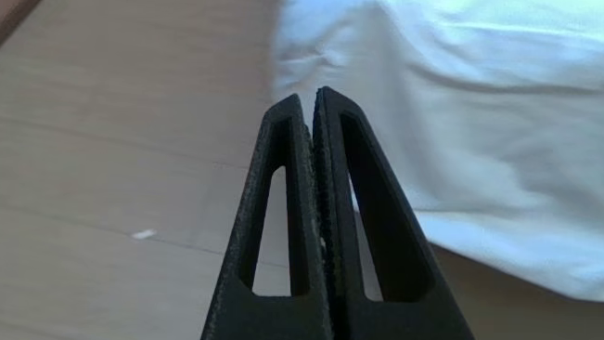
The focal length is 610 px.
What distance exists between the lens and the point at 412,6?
533mm

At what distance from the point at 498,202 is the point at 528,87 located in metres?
0.131

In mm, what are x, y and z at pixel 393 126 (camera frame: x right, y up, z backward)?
(88, 43, -593)

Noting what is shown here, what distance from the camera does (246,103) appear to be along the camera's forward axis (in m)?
1.219

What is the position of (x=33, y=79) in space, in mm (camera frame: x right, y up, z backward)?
(-550, 185, -1191)

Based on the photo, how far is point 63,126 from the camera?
3.643ft

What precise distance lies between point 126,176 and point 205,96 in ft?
0.852

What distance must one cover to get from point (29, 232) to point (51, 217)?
1.67 inches

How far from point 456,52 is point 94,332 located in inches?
24.57

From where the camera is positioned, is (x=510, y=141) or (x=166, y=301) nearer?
(x=510, y=141)

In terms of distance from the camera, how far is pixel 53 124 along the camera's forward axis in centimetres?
111.1

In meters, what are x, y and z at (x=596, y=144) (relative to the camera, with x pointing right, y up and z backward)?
(0.266, 0.024, -0.568)

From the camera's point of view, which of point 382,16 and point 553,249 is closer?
point 382,16

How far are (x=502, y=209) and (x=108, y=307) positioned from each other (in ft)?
1.862

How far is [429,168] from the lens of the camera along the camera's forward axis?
0.609 meters

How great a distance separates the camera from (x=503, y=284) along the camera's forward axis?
0.802 meters

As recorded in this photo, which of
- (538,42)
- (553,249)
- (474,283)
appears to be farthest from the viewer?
(474,283)

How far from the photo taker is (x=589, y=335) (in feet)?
2.798

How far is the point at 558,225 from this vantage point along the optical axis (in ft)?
2.075

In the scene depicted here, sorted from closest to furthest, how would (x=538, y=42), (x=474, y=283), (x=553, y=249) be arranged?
(x=538, y=42), (x=553, y=249), (x=474, y=283)

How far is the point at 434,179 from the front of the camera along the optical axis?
617 millimetres

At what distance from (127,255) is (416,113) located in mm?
558

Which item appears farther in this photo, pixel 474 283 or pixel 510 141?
pixel 474 283
